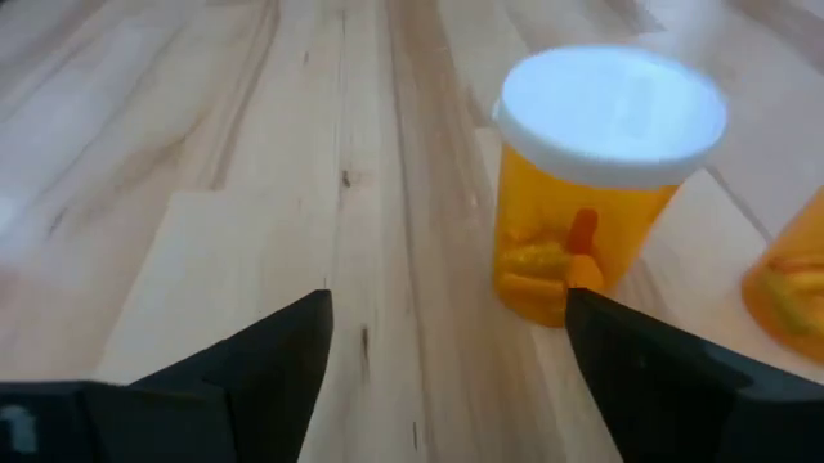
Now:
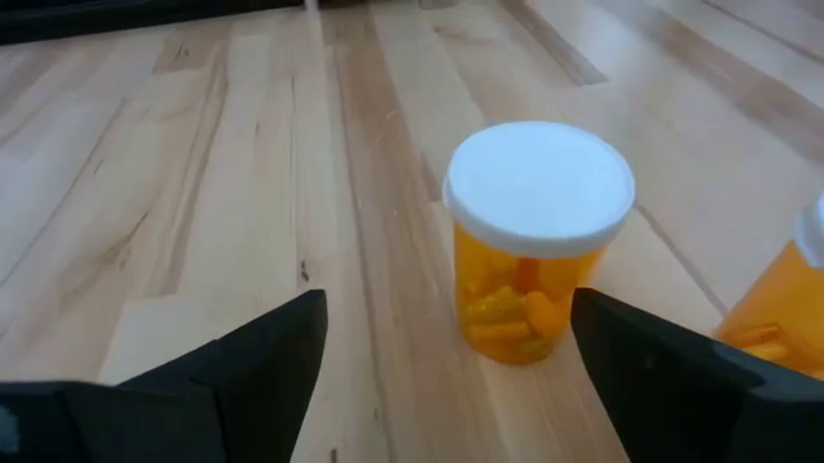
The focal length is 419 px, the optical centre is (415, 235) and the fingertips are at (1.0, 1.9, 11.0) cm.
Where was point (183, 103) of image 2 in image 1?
[235, 31]
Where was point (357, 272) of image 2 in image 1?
[398, 184]
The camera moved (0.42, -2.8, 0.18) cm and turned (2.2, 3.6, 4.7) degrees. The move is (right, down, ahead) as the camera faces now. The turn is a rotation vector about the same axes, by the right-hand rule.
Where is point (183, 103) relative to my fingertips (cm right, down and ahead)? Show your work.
Match in image 1: (235, 31)
Lens distortion: small
With the camera's turn undone = (235, 31) rotated by (-2.2, -3.6, -4.7) degrees = (190, 61)
Parallax in y = 61 - 103 = -42 px
Pixels from centre = 61 - 235 = -174 px
Depth = (focal length × move down - pixels from centre × move ahead) / parallax = (419 × (-2.8) - (-174) × 0.18) / (-42) = (-1173.2 - (-31.32)) / (-42) = -1141.88 / (-42) = 27.2 cm
Right of the camera ≈ -15.3 cm
Down from the camera ≈ -8.7 cm
From the fingertips = (right, down, depth) - fingertips = (-15.3, -8.7, 27.2) - (1.0, 1.9, 11.0) = (-16.3, -10.6, 16.2) cm
Between the fingers? no
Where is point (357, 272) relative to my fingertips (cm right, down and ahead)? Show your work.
Match in image 1: (398, 184)
Lens distortion: small
With the camera's turn undone = (398, 184) rotated by (-2.2, -3.6, -4.7) degrees = (368, 203)
Parallax in y = 203 - 272 = -69 px
Pixels from centre = 203 - 235 = -32 px
Depth = (focal length × move down - pixels from centre × move ahead) / parallax = (419 × (-2.8) - (-32) × 0.18) / (-69) = (-1173.2 - (-5.76)) / (-69) = -1167.44 / (-69) = 16.9 cm
Right of the camera = (x - centre x) × depth / focal length = (357 - 415) × 16.9 / 419 = -2.3 cm
Down from the camera = (y - centre y) × depth / focal length = (272 - 235) × 16.9 / 419 = 1.5 cm
From the fingertips = (right, down, depth) - fingertips = (-2.3, 1.5, 16.9) - (1.0, 1.9, 11.0) = (-3.3, -0.4, 5.9) cm
Between the fingers? no
